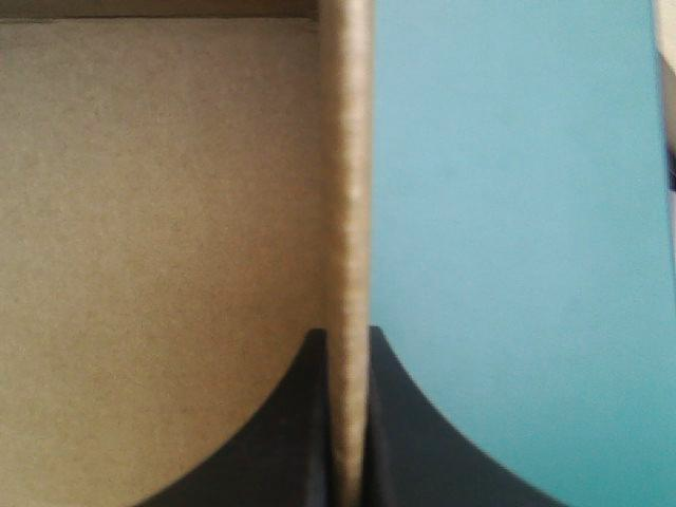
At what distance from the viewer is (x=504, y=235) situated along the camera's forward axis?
10.65 inches

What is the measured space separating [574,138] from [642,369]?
0.124 m

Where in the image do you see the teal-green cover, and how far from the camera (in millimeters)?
(507, 211), 272 millimeters

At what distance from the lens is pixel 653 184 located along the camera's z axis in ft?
0.923

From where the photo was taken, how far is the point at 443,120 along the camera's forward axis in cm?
27.3

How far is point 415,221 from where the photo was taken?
0.267 m

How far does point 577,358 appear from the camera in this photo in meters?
0.268

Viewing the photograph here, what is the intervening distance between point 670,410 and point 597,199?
11.5 cm

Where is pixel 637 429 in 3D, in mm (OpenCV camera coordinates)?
(153, 102, 268)

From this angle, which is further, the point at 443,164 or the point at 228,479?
the point at 443,164

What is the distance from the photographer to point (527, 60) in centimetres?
28.1

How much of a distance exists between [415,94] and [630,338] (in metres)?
0.168

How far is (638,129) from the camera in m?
0.283

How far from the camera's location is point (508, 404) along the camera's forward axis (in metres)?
0.262

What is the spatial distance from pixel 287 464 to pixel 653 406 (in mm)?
269

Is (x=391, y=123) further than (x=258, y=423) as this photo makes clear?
Yes

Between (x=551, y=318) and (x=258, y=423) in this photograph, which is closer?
(x=258, y=423)

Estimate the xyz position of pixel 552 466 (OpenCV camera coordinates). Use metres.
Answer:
(0.107, 0.118, 0.262)

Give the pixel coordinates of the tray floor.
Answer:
(160, 211)
